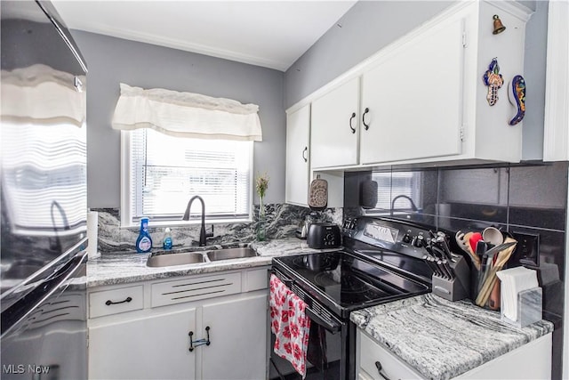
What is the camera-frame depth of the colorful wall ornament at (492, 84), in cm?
98.0
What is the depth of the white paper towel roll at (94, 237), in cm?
173.8
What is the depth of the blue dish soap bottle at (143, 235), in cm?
196.6
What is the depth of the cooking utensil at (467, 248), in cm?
114.9
